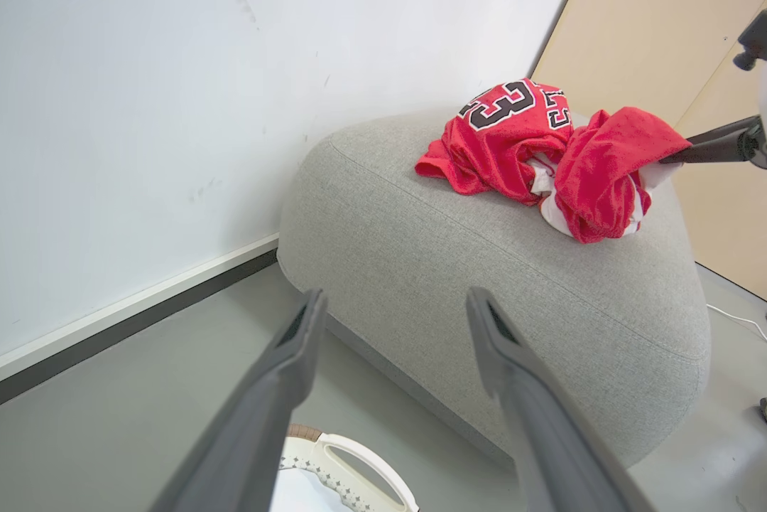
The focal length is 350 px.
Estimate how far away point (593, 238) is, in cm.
37.4
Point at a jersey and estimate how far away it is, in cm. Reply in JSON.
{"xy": [508, 126], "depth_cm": 37.7}
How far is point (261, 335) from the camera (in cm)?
58.1
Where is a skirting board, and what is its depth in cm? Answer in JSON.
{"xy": [89, 328], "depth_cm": 43.4}
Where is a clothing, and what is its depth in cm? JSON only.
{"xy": [587, 169], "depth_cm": 32.8}
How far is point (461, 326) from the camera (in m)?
0.395
